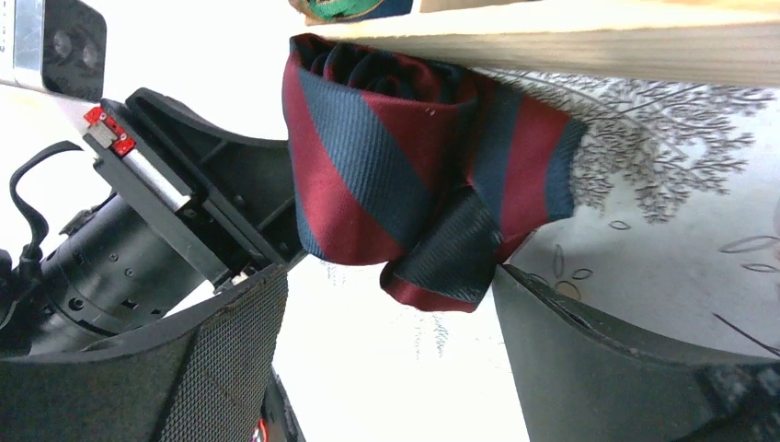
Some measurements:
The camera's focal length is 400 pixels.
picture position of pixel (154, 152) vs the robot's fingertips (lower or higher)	Higher.
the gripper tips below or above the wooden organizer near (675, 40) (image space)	Below.
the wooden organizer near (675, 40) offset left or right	50 millimetres to the right.
